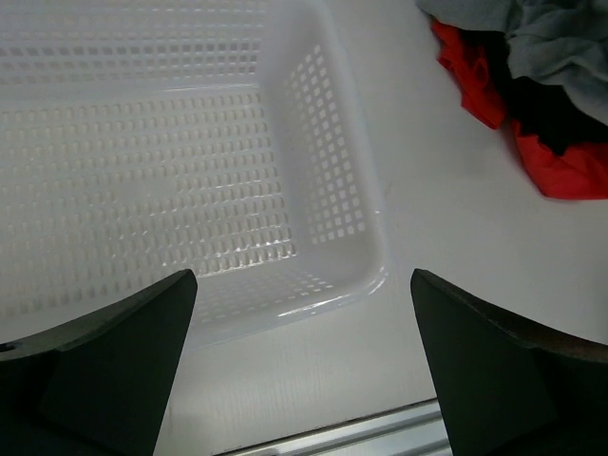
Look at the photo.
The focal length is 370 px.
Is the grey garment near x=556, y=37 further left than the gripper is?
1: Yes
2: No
2: No
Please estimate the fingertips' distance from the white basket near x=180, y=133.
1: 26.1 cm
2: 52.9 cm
1: 26.1 cm
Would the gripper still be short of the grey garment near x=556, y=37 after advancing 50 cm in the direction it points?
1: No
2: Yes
1: No
